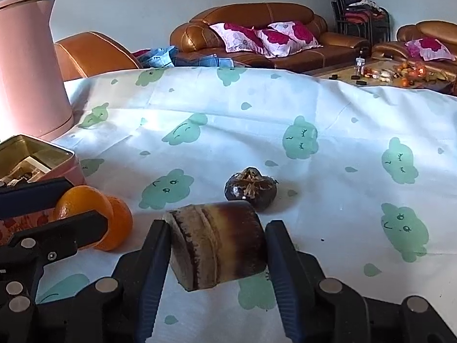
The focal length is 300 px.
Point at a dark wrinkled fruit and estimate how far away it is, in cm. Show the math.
Pixel: (248, 185)
Opposite edges: (229, 179), (275, 196)
Size in pixels = sqrt((275 - 229)**2 + (196 - 179)**2) = 49 px
Real size ~ 4.2 cm
Depth = focal length * real size / size in pixels = 300 * 4.2 / 49 = 25.7 cm
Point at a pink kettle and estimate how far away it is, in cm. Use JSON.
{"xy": [10, 31], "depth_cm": 32.4}
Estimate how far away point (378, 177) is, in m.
0.274
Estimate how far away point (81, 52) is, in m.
1.303
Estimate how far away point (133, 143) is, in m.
0.378
